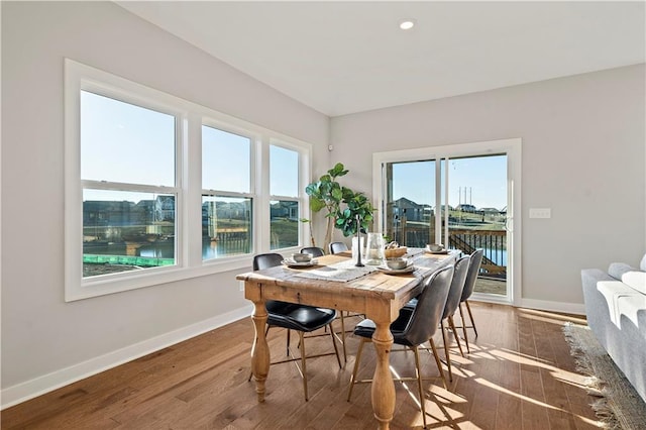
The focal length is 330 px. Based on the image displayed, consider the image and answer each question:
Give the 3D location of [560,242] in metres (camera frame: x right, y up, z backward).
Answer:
(2.89, -0.34, -4.00)

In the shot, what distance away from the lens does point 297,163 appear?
16.6 ft

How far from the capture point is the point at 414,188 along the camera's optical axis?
16.5 ft

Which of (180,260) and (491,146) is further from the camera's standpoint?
(491,146)

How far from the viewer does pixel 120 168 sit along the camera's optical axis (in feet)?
9.00

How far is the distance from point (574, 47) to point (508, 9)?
3.94 ft

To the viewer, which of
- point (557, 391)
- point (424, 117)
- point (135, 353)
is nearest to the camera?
point (557, 391)

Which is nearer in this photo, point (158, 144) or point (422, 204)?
point (158, 144)

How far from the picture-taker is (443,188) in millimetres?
4770

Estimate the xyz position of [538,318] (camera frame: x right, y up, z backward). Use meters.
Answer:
(2.42, -1.16, -3.70)

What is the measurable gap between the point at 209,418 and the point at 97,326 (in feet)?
4.12

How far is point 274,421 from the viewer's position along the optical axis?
186 centimetres

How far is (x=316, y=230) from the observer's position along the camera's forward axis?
539 centimetres

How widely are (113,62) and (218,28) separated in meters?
0.93

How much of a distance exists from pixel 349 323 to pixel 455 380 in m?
1.43

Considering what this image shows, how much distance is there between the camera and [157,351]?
2.82 metres

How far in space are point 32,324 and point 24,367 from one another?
0.27 m

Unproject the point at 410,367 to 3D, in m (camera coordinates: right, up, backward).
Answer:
(0.66, -1.16, -2.50)

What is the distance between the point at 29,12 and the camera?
7.00 feet

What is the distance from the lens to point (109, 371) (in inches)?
96.9

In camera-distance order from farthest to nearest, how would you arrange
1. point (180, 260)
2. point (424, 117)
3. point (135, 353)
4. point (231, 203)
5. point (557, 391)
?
point (424, 117), point (231, 203), point (180, 260), point (135, 353), point (557, 391)

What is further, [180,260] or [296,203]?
[296,203]

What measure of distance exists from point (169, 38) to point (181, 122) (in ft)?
2.42
